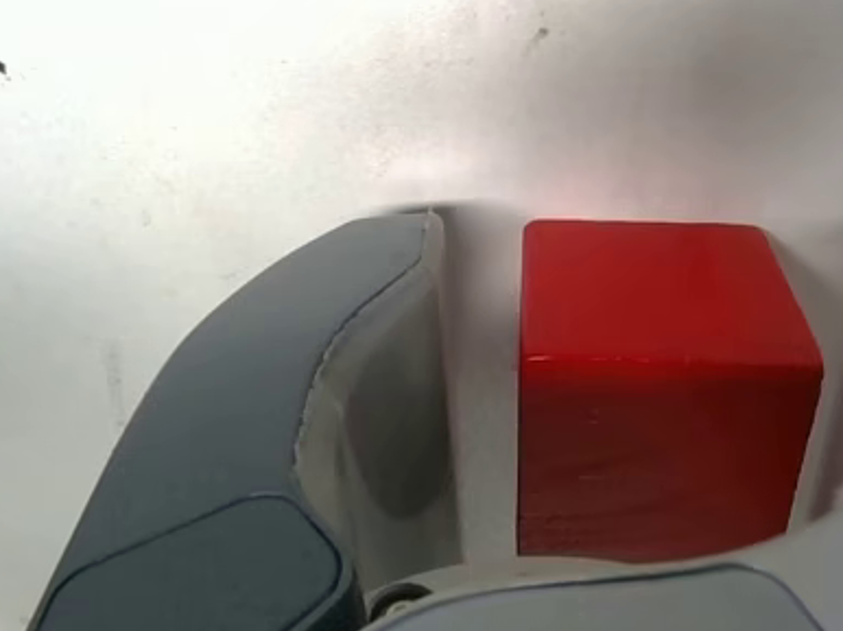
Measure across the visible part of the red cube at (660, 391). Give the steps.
True size ~ 3.9 cm
Opposite edges: (521, 389), (818, 394)
Apparent size = sqrt((818 - 521)**2 + (394 - 389)**2) = 297 px
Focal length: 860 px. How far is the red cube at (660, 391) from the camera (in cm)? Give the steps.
Distance = focal length * true size / apparent size = 860 * 3.9 / 297 = 11.3 cm
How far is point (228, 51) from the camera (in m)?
0.14
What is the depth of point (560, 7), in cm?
12.9
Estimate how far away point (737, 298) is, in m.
0.12
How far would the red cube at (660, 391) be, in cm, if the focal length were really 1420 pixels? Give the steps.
Distance = focal length * true size / apparent size = 1420 * 3.9 / 297 = 18.6 cm
